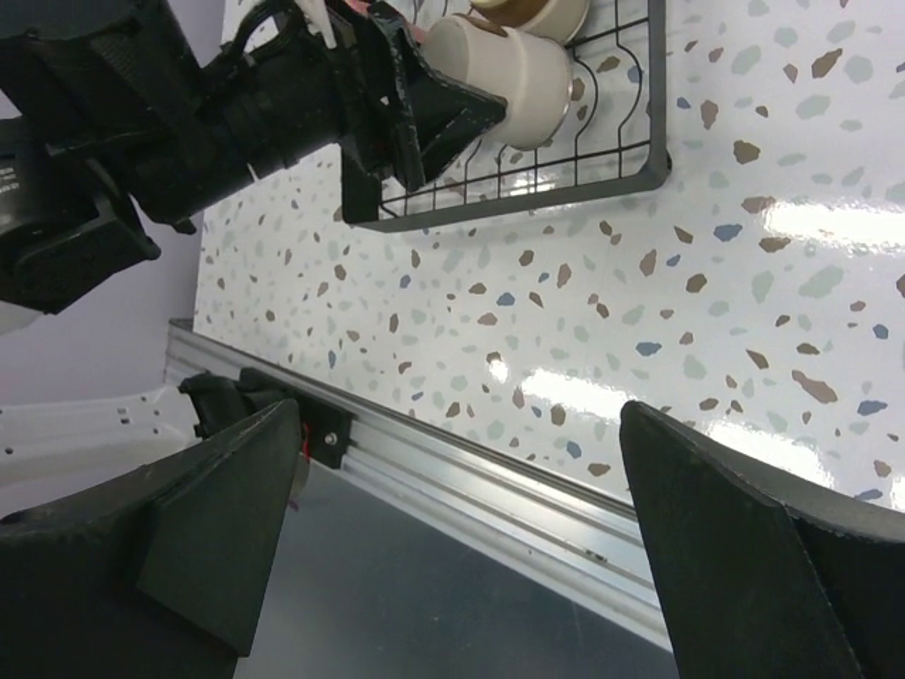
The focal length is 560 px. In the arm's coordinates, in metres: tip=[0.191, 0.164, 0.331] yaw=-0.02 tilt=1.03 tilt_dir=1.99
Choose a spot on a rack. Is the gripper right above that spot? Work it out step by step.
Rack: pixel (608, 152)
Going straight down, the gripper lands at: (710, 377)
Gap right in the image ≈ -0.068 m
Gap up in the image ≈ 0.175 m
Image right, in the arm's axes = (cos(yaw), sin(yaw)) = (cos(-0.02), sin(-0.02)) = (1.000, -0.020)
Image up, in the arm's axes = (-sin(yaw), cos(yaw)) = (0.020, 1.000)
Move = gap right × image right + gap up × image up = -0.068 × (1.000, -0.020) + 0.175 × (0.020, 1.000) = (-0.065, 0.176) m
New position = tip + move = (0.191, 0.164) + (-0.065, 0.176) = (0.126, 0.340) m
Distance to move = √((-0.065)² + 0.176²) = 0.188 m
Lined up (within 0.02 m)? 0.188 ≥ 0.02, so no
